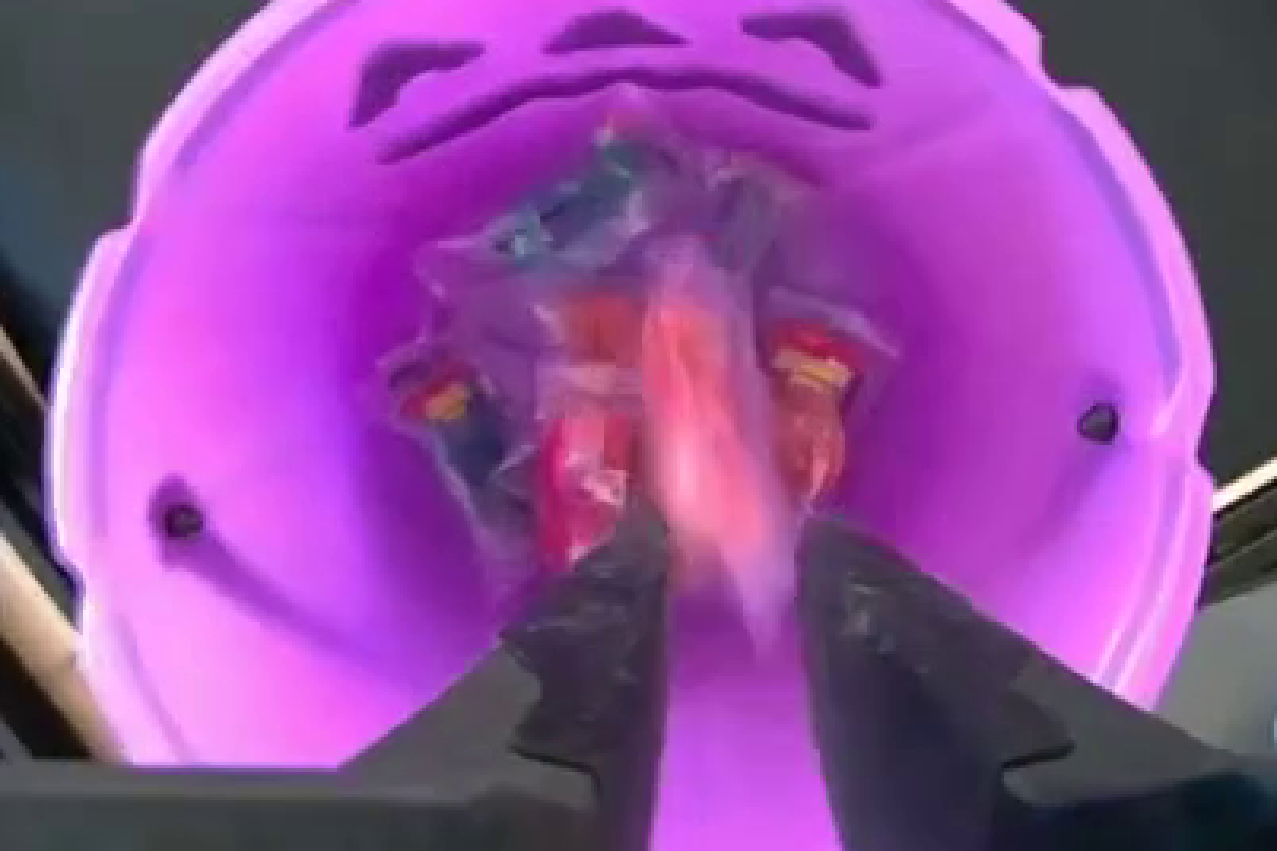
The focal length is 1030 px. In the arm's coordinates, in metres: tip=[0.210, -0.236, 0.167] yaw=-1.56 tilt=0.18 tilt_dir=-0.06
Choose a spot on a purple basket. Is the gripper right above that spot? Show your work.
Purple basket: at (265, 223)
Spot straight below the gripper: (680, 349)
Offset right in the image ≈ -0.079 m
Offset up in the image ≈ 0.035 m
Image right, in the arm's axes = (cos(yaw), sin(yaw)) = (cos(-1.56), sin(-1.56)) = (0.011, -1.000)
Image up, in the arm's axes = (-sin(yaw), cos(yaw)) = (1.000, 0.011)
Move = offset right × image right + offset up × image up = -0.079 × (0.011, -1.000) + 0.035 × (1.000, 0.011) = (0.034, 0.079) m
Goal = tip + move = (0.210, -0.236) + (0.034, 0.079) = (0.244, -0.157) m
Distance to move = √(0.034² + 0.079²) = 0.086 m
Lined up (within 0.02 m)? 0.086 ≥ 0.02, so no
